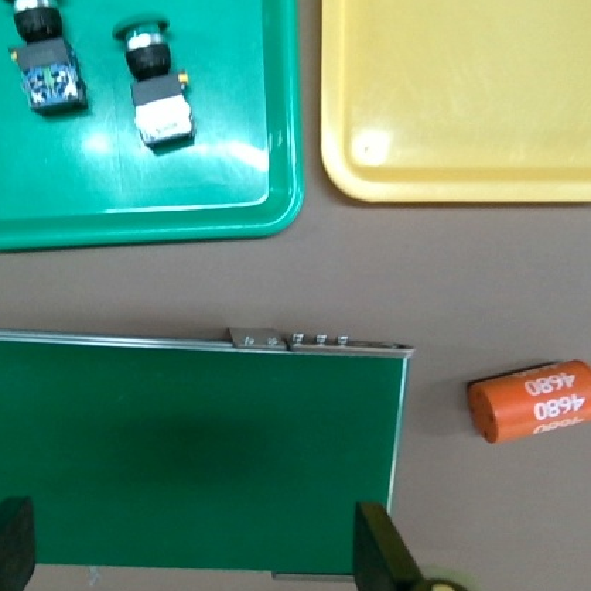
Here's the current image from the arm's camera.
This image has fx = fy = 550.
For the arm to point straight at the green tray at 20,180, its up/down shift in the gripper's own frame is 0.13 m up.
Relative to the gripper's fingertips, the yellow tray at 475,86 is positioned 0.18 m to the right, 0.19 m up and 0.24 m forward.
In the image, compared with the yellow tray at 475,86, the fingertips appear lower.
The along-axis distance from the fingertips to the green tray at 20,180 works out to 0.24 m.
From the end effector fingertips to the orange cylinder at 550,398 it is 0.32 m.
